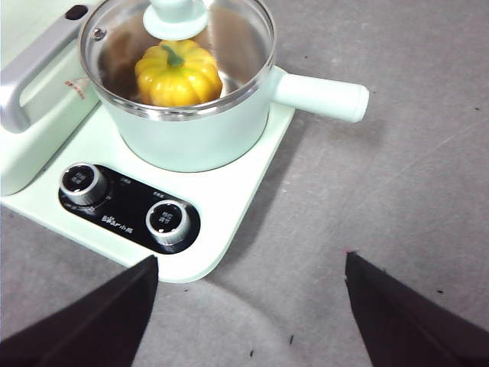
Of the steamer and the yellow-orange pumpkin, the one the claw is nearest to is the steamer.
